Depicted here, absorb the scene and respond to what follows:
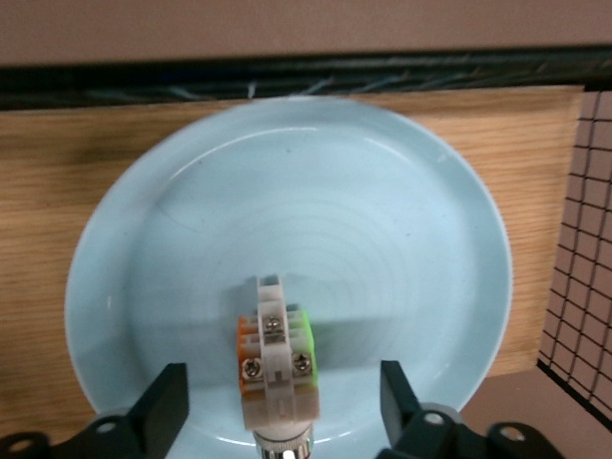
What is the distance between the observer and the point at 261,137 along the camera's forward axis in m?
0.151

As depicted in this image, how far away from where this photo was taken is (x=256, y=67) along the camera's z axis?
0.225 ft

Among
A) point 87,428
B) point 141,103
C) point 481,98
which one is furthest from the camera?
point 481,98

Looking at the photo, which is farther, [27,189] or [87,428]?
[27,189]

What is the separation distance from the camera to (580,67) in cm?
7.9

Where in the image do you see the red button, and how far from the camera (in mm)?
[275, 357], 143 mm

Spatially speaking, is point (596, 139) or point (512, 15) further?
point (596, 139)

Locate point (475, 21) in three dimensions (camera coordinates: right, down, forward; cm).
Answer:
(6.4, -7.9, 14.4)

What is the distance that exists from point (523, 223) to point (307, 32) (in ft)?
0.451

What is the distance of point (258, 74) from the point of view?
69 millimetres

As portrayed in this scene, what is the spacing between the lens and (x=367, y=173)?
0.165 meters

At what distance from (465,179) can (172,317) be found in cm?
14.0

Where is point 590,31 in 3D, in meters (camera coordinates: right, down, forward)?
(0.111, -0.077, 0.149)

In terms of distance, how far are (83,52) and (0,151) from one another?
0.049 metres

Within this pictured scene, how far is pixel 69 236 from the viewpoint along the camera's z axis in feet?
0.511

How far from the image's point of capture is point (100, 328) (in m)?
0.156

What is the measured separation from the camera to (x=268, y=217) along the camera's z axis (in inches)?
6.50

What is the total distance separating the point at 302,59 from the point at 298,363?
0.365 ft

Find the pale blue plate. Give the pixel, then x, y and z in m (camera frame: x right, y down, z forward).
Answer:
(287, 207), at (-0.008, -0.010, 0.165)
